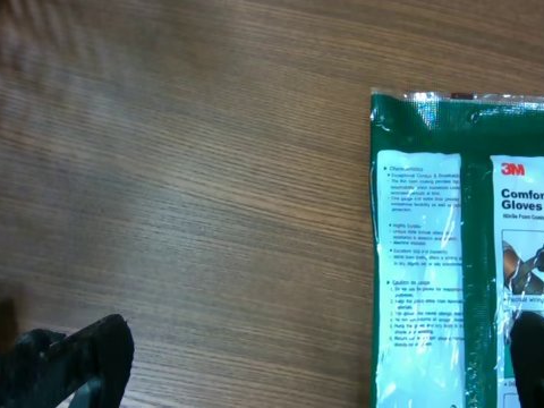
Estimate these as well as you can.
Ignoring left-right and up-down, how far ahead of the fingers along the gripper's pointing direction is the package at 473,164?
5.9 in
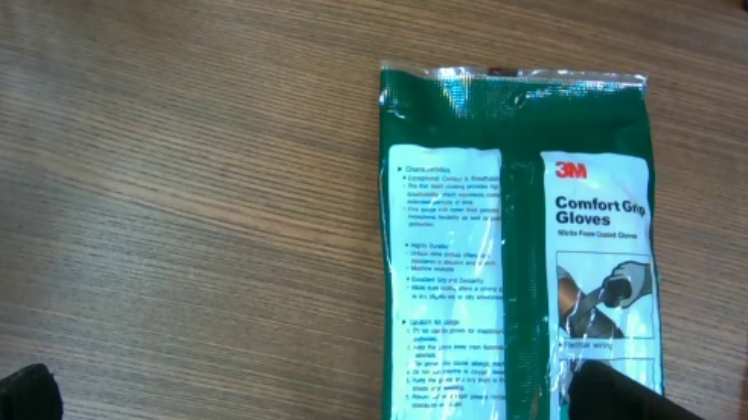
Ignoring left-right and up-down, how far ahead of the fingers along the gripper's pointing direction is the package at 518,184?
5.6 in
